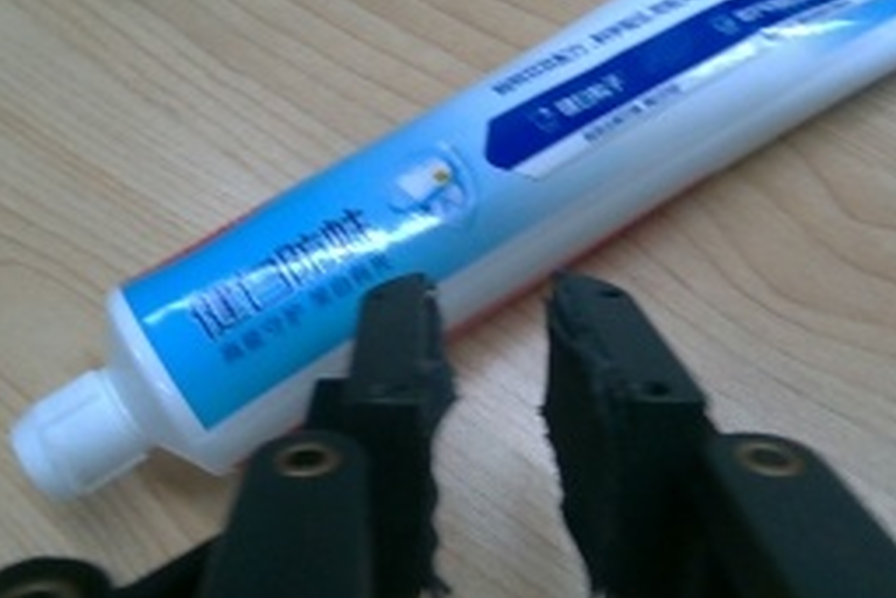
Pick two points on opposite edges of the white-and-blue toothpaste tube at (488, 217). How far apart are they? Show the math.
Actual size ≈ 3.7 cm
Edge pixels: (427, 114), (529, 286)
Apparent size = √((529 − 427)² + (286 − 114)²) = 200 px
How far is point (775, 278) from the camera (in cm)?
15.3
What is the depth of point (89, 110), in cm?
19.1
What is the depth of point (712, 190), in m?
0.163
